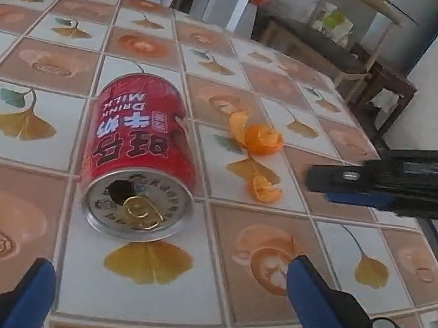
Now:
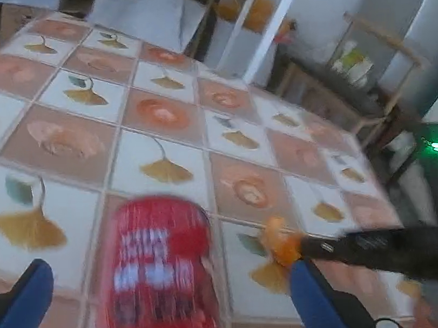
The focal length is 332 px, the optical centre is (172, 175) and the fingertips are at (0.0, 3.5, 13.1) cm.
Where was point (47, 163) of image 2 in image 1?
[37, 78]
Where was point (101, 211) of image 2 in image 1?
[86, 112]
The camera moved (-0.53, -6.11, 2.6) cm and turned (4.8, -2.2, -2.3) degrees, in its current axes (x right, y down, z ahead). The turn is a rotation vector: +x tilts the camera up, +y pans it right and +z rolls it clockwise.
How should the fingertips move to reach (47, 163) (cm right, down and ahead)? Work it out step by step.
Match in image 1: (37, 78)
Lens distortion: too large to triangulate
Depth ≈ 26.8 cm
Right of the camera ≈ -10.7 cm
Down from the camera ≈ -1.0 cm
From the fingertips = (right, down, depth) - fingertips = (-10.7, -1.0, 26.8) - (0.0, 3.5, 13.1) = (-10.7, -4.5, 13.7) cm
Between the fingers? no
